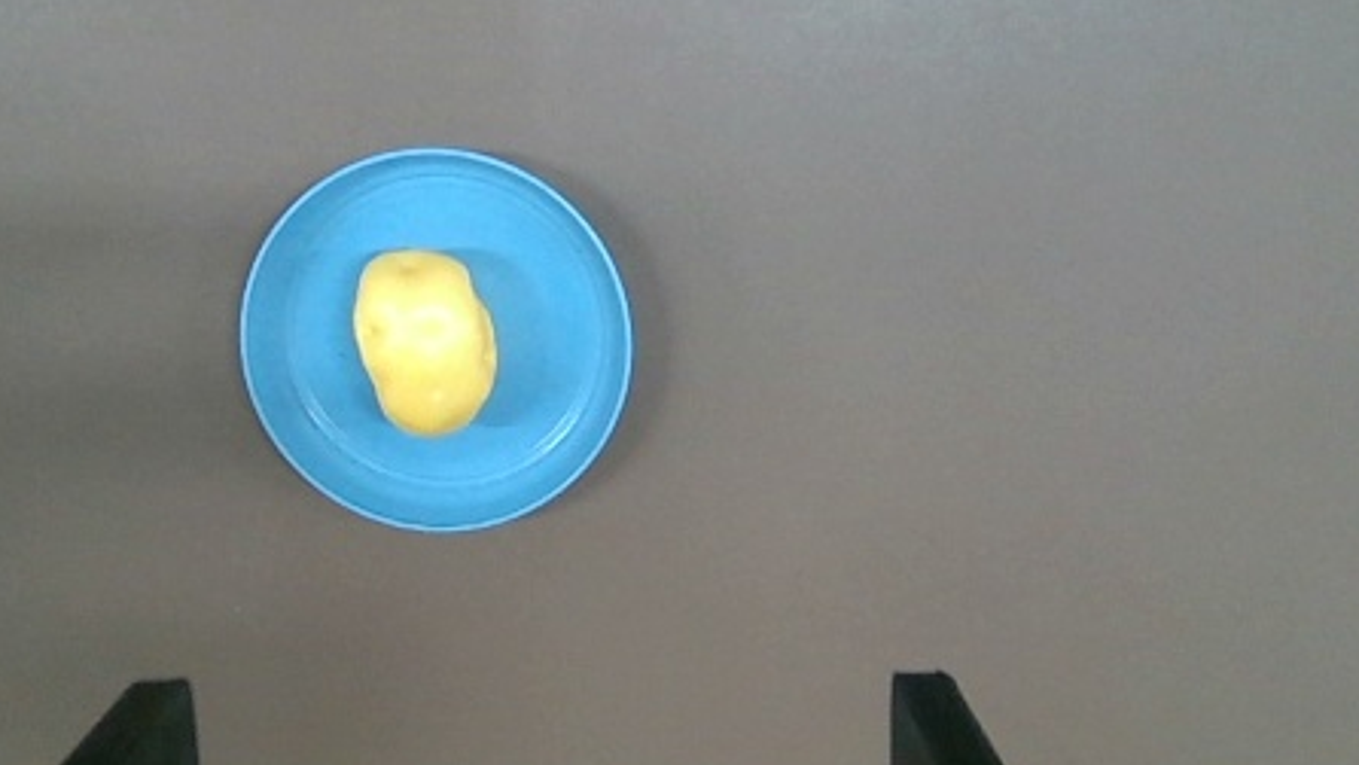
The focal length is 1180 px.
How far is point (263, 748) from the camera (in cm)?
66.6
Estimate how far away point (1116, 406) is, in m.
0.616
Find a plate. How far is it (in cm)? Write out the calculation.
Location: (476, 208)
Edge pixels: (242, 339), (632, 339)
Apparent span = 632 - 242 = 390 px
Physical span: about 20.0 cm
Distance = focal length * physical span / apparent span = 1180 * 20.0 / 390 = 60.5 cm
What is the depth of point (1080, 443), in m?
0.620
